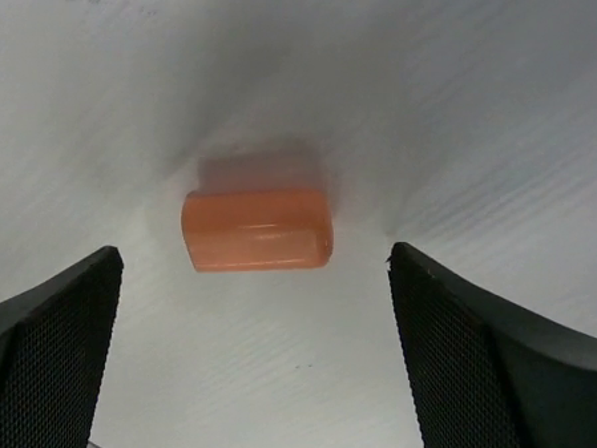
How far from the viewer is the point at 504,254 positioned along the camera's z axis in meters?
0.160

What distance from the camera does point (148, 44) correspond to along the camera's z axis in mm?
130

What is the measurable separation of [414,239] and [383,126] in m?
0.039

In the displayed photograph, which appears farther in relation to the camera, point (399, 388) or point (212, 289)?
point (399, 388)

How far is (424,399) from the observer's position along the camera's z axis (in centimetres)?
12.4

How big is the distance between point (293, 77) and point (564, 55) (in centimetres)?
6.4

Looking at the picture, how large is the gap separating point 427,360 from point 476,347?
0.028 meters

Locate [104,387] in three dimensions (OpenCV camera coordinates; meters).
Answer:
(-0.084, 0.071, 0.224)

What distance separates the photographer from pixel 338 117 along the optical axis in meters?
0.138

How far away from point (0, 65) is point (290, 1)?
0.274 feet

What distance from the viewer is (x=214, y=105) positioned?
5.46 inches

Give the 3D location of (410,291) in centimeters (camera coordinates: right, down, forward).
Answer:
(2.7, 1.7, 13.3)

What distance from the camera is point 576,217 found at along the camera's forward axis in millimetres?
150

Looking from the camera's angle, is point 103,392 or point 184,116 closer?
point 184,116

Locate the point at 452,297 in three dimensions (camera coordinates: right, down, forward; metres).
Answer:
(0.030, 0.014, 0.105)

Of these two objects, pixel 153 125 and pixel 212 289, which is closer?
pixel 153 125

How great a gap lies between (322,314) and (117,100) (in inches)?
3.83

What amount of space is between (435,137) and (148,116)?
7.8 cm

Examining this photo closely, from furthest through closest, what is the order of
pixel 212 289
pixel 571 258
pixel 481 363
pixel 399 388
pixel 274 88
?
pixel 399 388, pixel 212 289, pixel 571 258, pixel 274 88, pixel 481 363

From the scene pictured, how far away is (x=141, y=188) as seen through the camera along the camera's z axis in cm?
15.8

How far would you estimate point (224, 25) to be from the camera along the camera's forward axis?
12.5 cm

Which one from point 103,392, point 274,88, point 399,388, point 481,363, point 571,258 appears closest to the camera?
point 481,363

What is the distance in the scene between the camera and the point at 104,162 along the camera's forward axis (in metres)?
0.153
